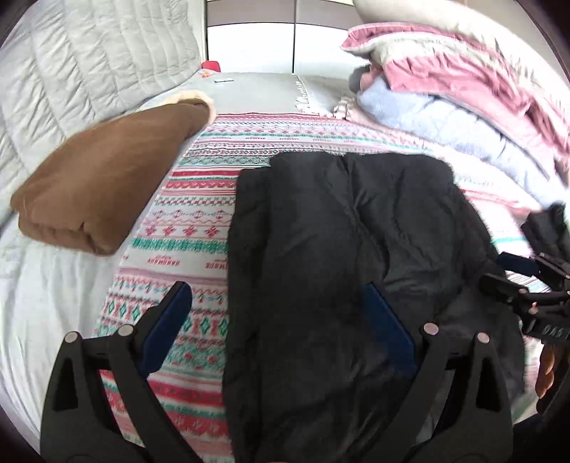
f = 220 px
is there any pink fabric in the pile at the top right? yes, there's pink fabric in that pile.
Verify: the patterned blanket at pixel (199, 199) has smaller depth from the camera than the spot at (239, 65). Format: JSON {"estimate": true}
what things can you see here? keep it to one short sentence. a dark piece of fabric on a striped patterned cloth, a brown cushion-like item, a quilted white cover, a pile of pink, white and blue fabrics, and black gripper parts.
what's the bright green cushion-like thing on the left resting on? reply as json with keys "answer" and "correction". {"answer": "a pale quilted cover and the edge of the patterned cloth", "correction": "the cushion-like thing on the left is brown, not bright green"}
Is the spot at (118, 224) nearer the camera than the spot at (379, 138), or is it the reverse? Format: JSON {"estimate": "spot at (118, 224)"}
